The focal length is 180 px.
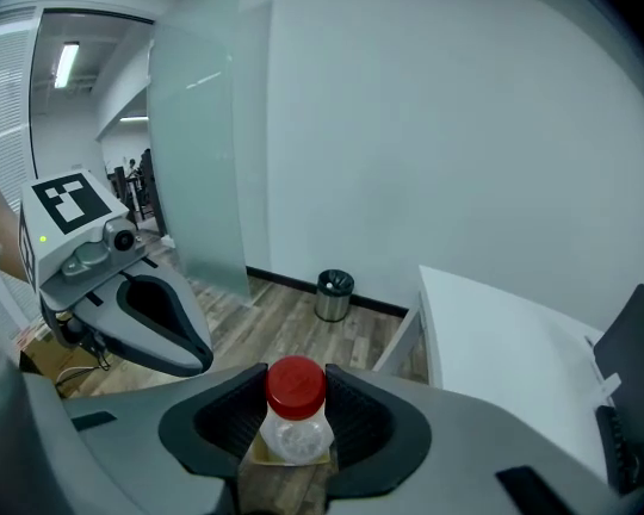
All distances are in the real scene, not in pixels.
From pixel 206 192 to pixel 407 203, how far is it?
119.2cm

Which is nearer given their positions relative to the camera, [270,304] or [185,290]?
[185,290]

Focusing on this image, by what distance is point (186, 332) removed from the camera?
108 mm

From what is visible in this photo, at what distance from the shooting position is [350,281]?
3.977 ft

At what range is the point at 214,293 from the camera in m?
1.344

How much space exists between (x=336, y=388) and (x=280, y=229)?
1295 mm

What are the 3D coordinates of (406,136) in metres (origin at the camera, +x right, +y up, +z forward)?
(0.444, 0.631, 0.830)

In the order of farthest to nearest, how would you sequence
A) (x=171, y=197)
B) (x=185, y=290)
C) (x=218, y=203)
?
1. (x=171, y=197)
2. (x=218, y=203)
3. (x=185, y=290)

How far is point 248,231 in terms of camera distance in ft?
4.556

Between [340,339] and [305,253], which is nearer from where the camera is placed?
[340,339]

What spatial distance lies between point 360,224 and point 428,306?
2.753 ft

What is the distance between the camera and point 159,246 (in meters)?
2.048

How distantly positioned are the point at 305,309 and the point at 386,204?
0.905 metres

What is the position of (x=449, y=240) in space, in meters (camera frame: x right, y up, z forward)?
(0.757, 0.113, 0.984)

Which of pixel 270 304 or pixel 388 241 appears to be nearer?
pixel 388 241

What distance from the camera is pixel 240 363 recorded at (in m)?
0.868

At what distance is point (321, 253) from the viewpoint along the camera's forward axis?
4.247 feet

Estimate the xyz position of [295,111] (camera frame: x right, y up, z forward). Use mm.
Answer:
(-137, 868, 919)

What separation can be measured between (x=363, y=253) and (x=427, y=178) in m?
0.587

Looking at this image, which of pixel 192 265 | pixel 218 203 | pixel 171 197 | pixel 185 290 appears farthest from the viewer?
pixel 192 265

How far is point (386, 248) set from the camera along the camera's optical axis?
3.717 ft

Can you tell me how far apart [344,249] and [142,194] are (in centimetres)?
456.3

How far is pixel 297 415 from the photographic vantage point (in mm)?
74
